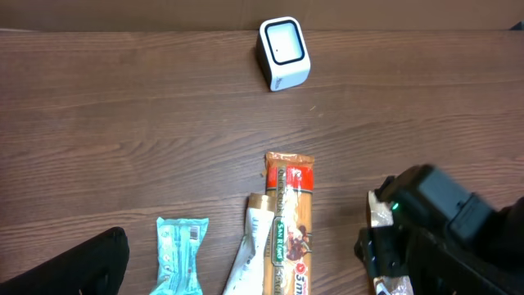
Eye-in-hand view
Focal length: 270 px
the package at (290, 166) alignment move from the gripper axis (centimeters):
right: 5, down: 18
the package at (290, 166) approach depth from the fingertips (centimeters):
37
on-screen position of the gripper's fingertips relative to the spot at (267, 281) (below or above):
above
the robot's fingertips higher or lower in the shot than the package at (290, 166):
lower
